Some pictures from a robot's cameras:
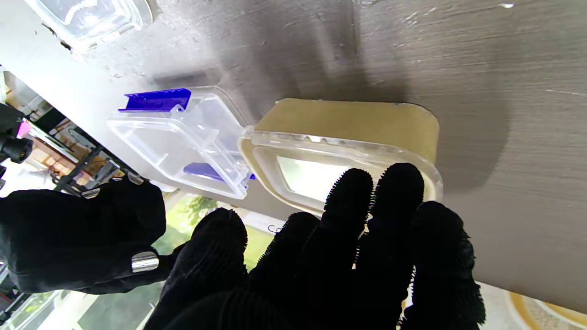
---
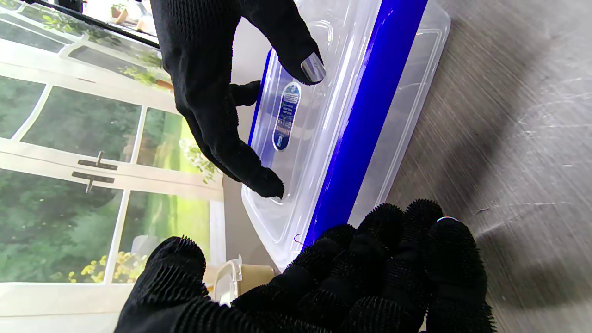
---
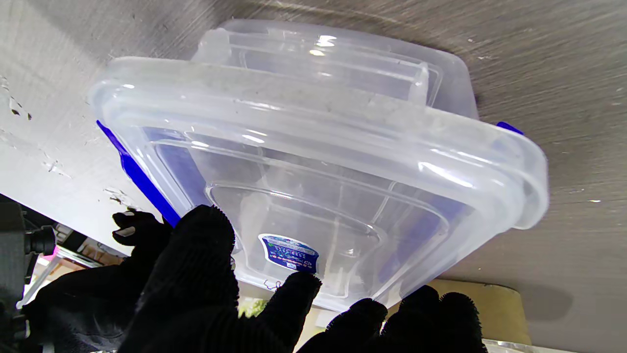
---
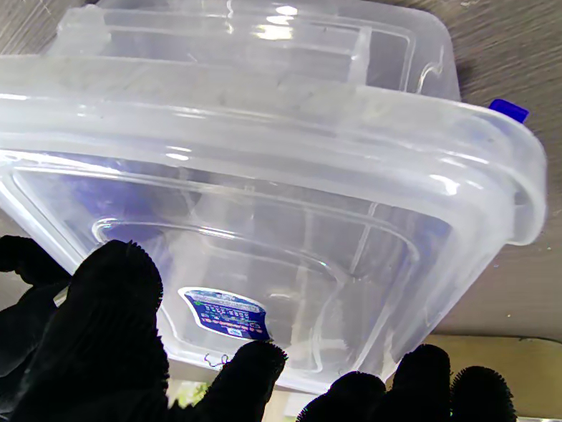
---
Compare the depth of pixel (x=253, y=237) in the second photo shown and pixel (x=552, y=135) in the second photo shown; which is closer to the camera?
pixel (x=552, y=135) in the second photo shown

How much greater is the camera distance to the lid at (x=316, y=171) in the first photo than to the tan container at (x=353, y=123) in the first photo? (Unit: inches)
1.3

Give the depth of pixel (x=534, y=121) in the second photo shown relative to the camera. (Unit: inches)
4.4

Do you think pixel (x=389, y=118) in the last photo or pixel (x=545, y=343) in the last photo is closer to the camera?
pixel (x=389, y=118) in the last photo

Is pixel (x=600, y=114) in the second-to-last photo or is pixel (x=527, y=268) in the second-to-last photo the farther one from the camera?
pixel (x=527, y=268) in the second-to-last photo

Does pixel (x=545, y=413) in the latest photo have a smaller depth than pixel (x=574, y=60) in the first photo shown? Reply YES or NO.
NO

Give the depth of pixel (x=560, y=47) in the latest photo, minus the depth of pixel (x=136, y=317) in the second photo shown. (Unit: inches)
1.8

